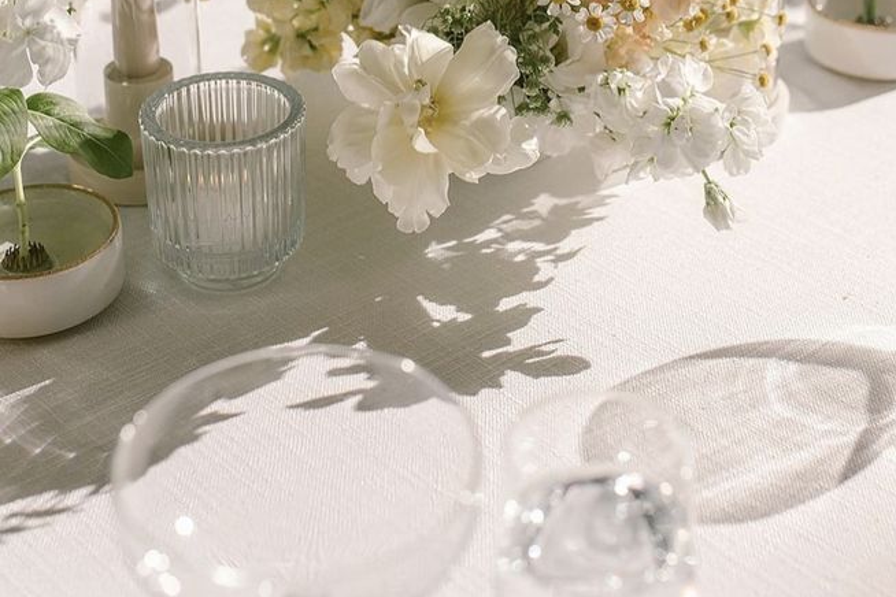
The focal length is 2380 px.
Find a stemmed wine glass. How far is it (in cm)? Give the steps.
Position in the image: (296, 493)
Opposite edges: (121, 529), (477, 458)
Size in the image = sqrt((477 - 121)^2 + (529 - 458)^2) = 363 px
Real size: about 12.9 cm
Depth = focal length * real size / size in the image = 2380 * 12.9 / 363 = 84.6 cm
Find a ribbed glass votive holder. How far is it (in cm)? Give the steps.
Position in the image: (225, 177)
Opposite edges: (222, 73), (228, 289)
Size in the image = sqrt((228 - 222)^2 + (289 - 73)^2) = 216 px
Real size: about 9.1 cm
Depth = focal length * real size / size in the image = 2380 * 9.1 / 216 = 100.3 cm
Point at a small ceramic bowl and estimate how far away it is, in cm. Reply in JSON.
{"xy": [876, 43], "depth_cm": 119.7}
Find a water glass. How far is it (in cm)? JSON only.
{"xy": [598, 551], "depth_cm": 80.1}
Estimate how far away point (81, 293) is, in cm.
97.6
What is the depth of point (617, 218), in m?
1.078
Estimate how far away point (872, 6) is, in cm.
122.5
